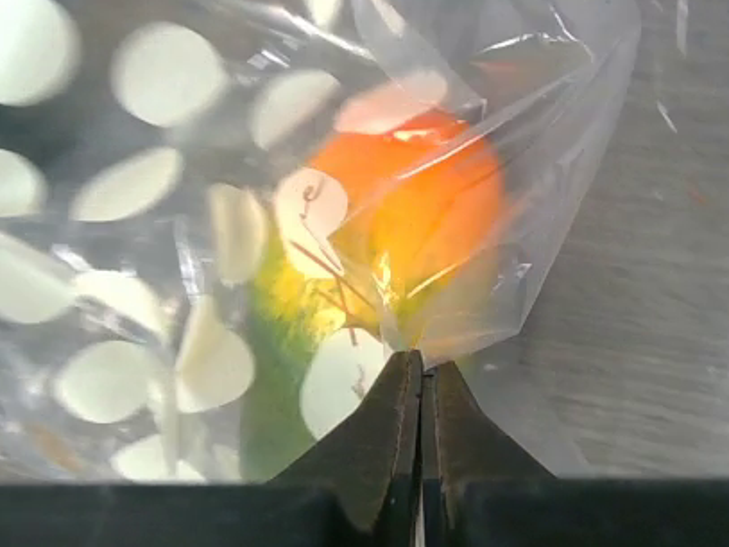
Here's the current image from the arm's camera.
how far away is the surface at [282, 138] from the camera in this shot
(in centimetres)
20.4 centimetres
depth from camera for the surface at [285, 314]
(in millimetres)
195 millimetres
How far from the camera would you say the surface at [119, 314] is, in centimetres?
21.3 centimetres
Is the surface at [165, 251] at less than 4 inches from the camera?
No
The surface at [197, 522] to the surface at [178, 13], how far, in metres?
0.191 metres
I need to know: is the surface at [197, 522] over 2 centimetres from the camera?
Yes
